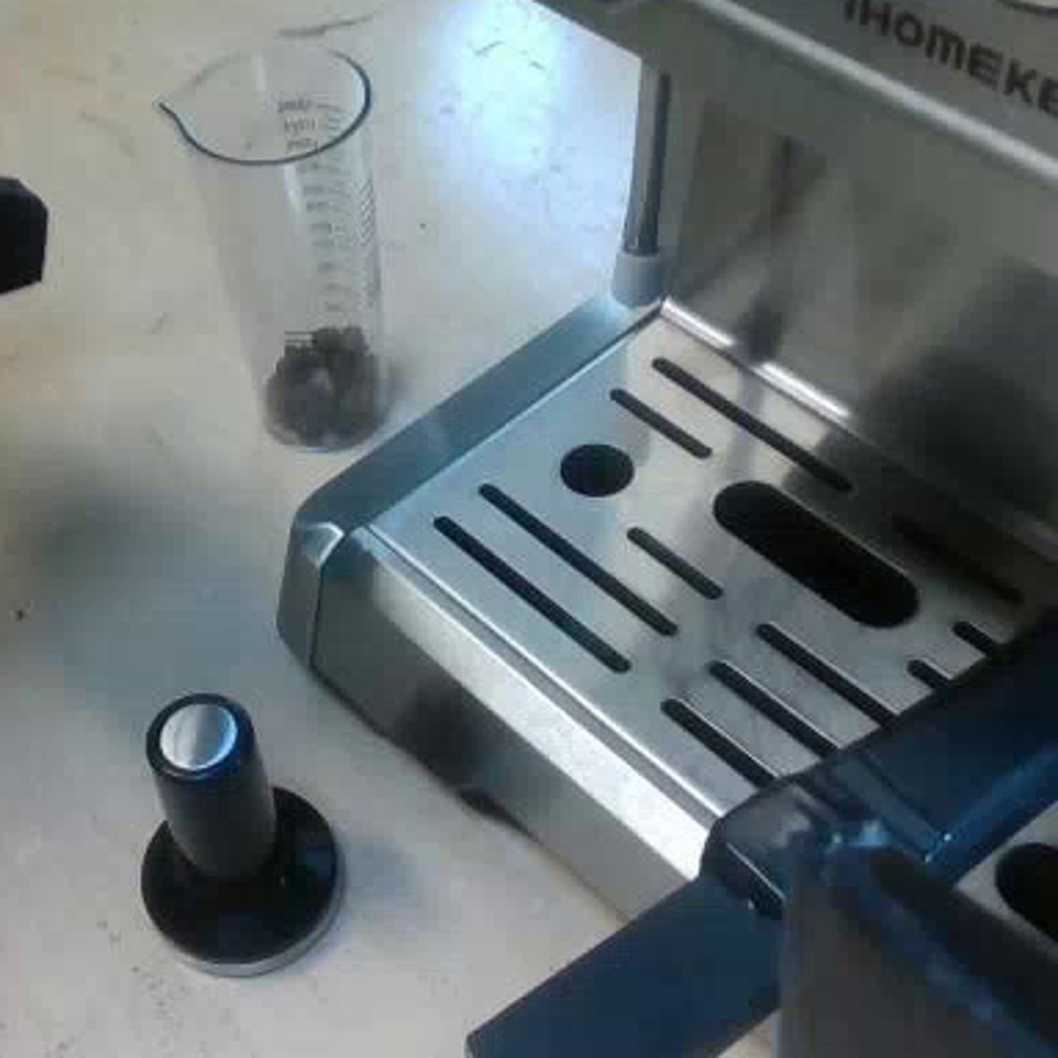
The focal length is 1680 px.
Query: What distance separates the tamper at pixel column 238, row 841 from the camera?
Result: I'd estimate 399 millimetres.
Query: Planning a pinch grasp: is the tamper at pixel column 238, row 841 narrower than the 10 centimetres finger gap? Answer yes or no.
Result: Yes.
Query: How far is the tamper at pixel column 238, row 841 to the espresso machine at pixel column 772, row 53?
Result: I get 228 millimetres.
